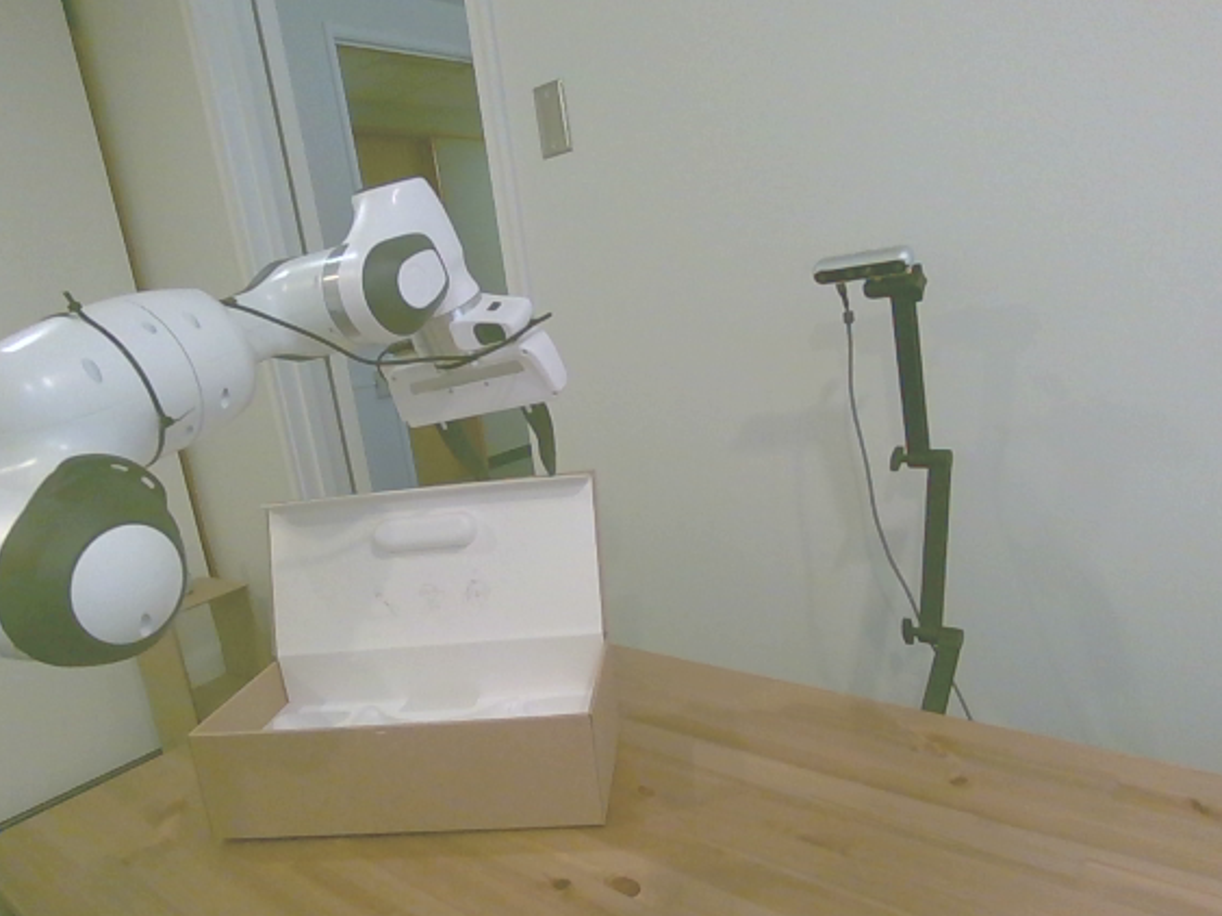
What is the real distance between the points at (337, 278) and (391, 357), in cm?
18.6
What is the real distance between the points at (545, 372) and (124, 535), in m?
0.483
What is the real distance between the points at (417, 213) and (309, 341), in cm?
15.7
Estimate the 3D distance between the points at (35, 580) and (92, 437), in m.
0.110
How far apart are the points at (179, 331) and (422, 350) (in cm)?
33.6
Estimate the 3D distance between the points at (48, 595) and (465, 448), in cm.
56.2
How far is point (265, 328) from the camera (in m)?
0.781
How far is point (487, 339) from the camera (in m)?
0.862
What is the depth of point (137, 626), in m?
0.488
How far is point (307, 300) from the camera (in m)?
0.778
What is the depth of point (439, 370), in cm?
91.9
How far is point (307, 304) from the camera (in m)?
0.780
